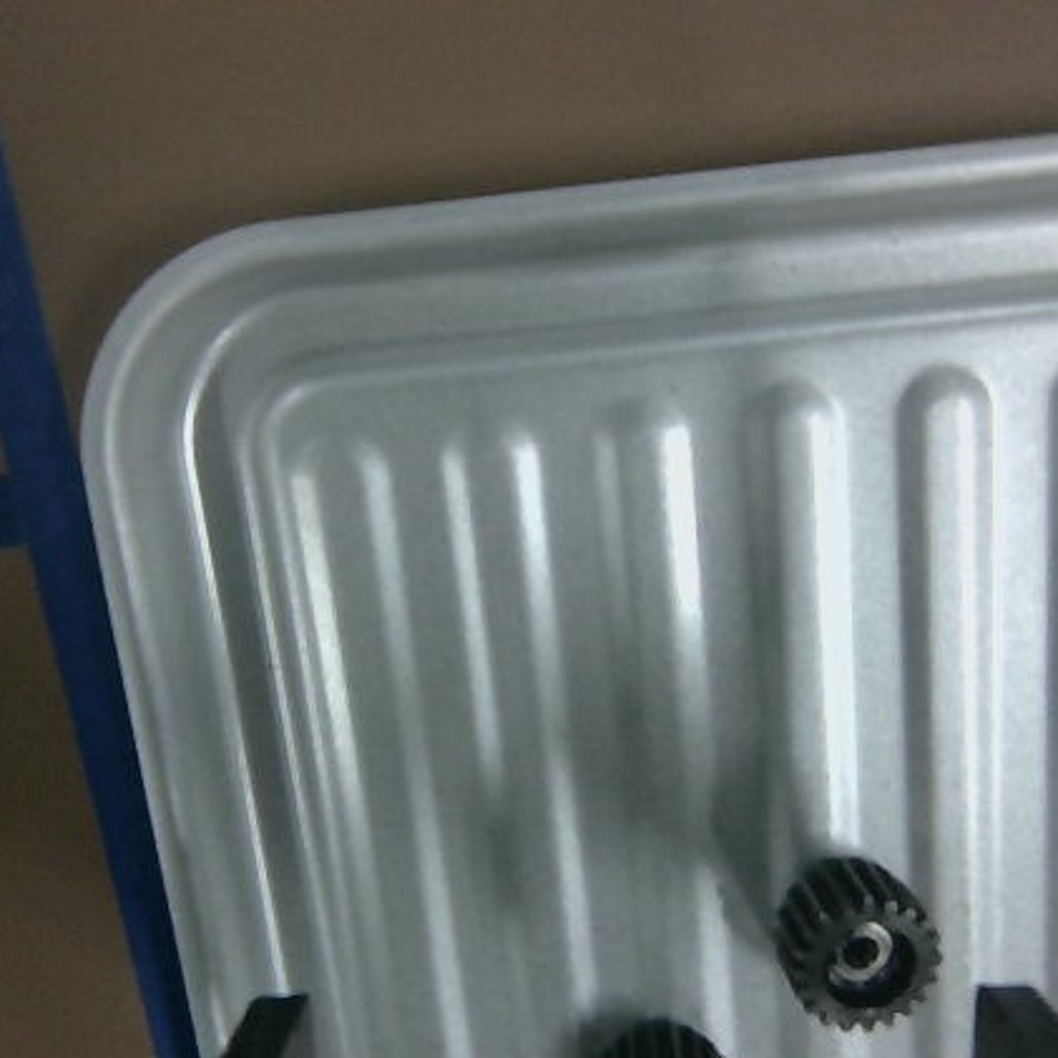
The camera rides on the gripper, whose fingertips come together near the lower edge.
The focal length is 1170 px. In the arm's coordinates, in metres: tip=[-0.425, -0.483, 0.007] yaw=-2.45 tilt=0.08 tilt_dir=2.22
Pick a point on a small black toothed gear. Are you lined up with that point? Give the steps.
Small black toothed gear: pixel (860, 943)
Going straight down, the gripper lands at: (629, 966)
Error right in the picture ~ 0.033 m
Error up in the picture ~ 0.007 m
Picture right, in the arm's axes = (cos(yaw), sin(yaw)) = (cos(-2.45), sin(-2.45)) = (-0.770, -0.638)
Picture up, in the arm's axes = (-sin(yaw), cos(yaw)) = (0.638, -0.770)
Move = error right * picture right + error up * picture up = 0.033 * (-0.770, -0.638) + 0.007 * (0.638, -0.770) = (-0.021, -0.026) m
Goal = tip + move = (-0.425, -0.483) + (-0.021, -0.026) = (-0.446, -0.509) m
Distance to move = sqrt((-0.021)**2 + (-0.026)**2) = 0.033 m
Lined up (within 0.02 m)? 0.033 >= 0.02, so no
